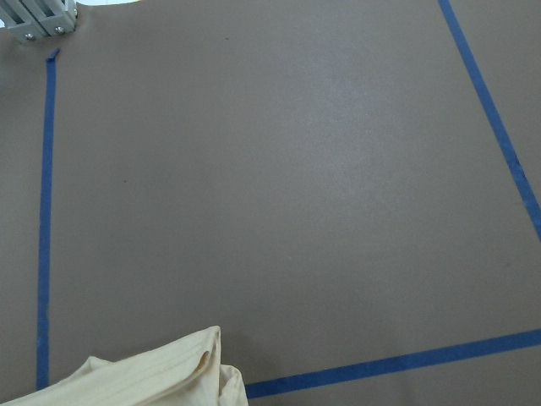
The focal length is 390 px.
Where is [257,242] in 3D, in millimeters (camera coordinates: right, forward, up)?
(-12, 317, -33)

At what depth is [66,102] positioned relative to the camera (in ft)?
1.273

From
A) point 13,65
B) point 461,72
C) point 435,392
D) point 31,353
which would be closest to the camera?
point 435,392

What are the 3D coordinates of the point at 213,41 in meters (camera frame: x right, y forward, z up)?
(-0.059, 0.394, 0.161)

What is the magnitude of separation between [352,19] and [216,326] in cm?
31.3

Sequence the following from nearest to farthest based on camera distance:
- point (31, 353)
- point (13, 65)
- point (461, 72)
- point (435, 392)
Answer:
1. point (435, 392)
2. point (31, 353)
3. point (461, 72)
4. point (13, 65)

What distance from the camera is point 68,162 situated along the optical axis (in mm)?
363

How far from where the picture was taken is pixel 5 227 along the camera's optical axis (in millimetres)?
346

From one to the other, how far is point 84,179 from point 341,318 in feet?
0.833

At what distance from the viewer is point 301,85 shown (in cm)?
36.5

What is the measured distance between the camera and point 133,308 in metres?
0.310

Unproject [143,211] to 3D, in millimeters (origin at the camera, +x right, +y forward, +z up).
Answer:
(-111, 338, -8)

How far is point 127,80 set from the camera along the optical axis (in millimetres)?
389

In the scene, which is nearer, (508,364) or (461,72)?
(508,364)

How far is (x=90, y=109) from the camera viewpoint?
1.253ft

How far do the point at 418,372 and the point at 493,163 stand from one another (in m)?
0.175

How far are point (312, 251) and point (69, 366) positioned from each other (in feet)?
0.679

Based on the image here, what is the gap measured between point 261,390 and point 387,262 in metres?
0.132

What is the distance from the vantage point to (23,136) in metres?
0.379

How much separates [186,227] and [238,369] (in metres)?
0.120

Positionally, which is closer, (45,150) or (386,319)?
(386,319)

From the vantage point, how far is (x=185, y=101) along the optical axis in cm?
37.3

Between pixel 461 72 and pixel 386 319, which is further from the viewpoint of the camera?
pixel 461 72
